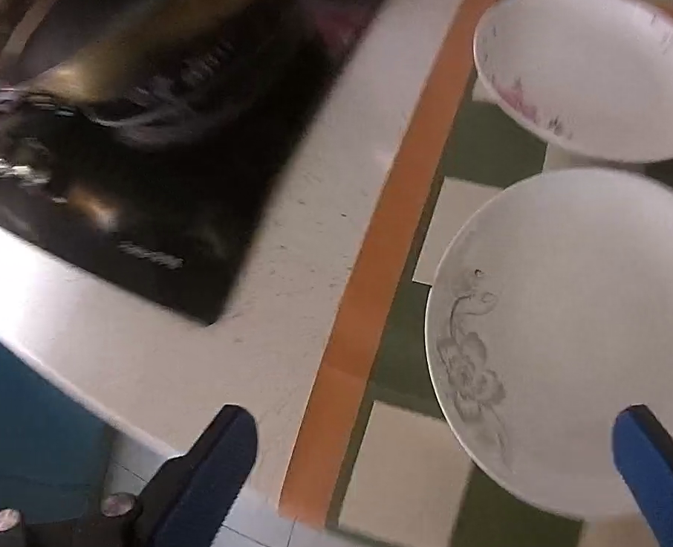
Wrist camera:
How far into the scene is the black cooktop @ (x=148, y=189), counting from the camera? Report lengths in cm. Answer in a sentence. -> The depth of the black cooktop @ (x=148, y=189) is 42.3 cm.
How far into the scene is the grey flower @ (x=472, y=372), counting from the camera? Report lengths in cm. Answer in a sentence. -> The depth of the grey flower @ (x=472, y=372) is 27.1 cm.
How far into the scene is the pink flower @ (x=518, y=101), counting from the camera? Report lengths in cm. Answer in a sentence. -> The depth of the pink flower @ (x=518, y=101) is 34.0 cm.
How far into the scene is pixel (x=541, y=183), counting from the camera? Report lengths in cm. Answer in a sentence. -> The depth of pixel (x=541, y=183) is 29.2 cm.
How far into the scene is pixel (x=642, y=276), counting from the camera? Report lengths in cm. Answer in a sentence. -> The depth of pixel (x=642, y=276) is 26.5 cm.
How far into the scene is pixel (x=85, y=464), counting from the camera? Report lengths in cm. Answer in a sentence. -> The depth of pixel (x=85, y=464) is 110.5 cm.
